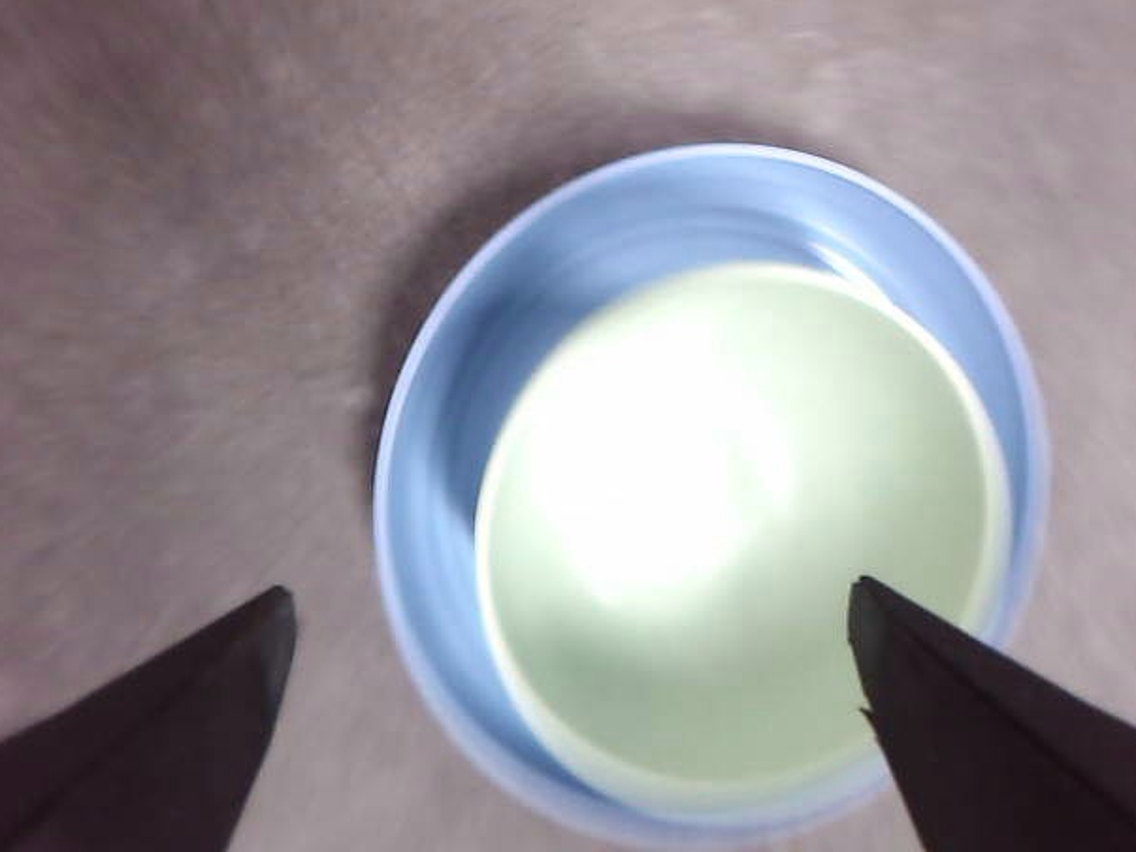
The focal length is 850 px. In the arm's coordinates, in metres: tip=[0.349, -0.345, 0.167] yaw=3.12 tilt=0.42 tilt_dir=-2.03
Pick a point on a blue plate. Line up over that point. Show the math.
Blue plate: pixel (664, 212)
Where the gripper would land: (511, 527)
Error right in the image ~ 0.049 m
Error up in the image ~ 0.088 m
Image right, in the arm's axes = (cos(yaw), sin(yaw)) = (cos(3.12), sin(3.12)) = (-1.000, 0.022)
Image up, in the arm's axes = (-sin(yaw), cos(yaw)) = (-0.022, -1.000)
Move = error right * image right + error up * image up = 0.049 * (-1.000, 0.022) + 0.088 * (-0.022, -1.000) = (-0.051, -0.087) m
Target = tip + move = (0.349, -0.345) + (-0.051, -0.087) = (0.298, -0.432) m
Length of the move = sqrt((-0.051)**2 + (-0.087)**2) = 0.101 m
Already lined up (within 0.02 m)? 0.101 >= 0.02, so no
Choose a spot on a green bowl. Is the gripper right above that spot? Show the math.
Green bowl: pixel (746, 438)
Where the gripper would land: (511, 527)
Error right in the image ~ 0.077 m
Error up in the image ~ 0.021 m
Image right, in the arm's axes = (cos(yaw), sin(yaw)) = (cos(3.12), sin(3.12)) = (-1.000, 0.022)
Image up, in the arm's axes = (-sin(yaw), cos(yaw)) = (-0.022, -1.000)
Move = error right * image right + error up * image up = 0.077 * (-1.000, 0.022) + 0.021 * (-0.022, -1.000) = (-0.077, -0.019) m
Target = tip + move = (0.349, -0.345) + (-0.077, -0.019) = (0.272, -0.364) m
Length of the move = sqrt((-0.077)**2 + (-0.019)**2) = 0.079 m
Lined up (within 0.02 m)? 0.079 >= 0.02, so no
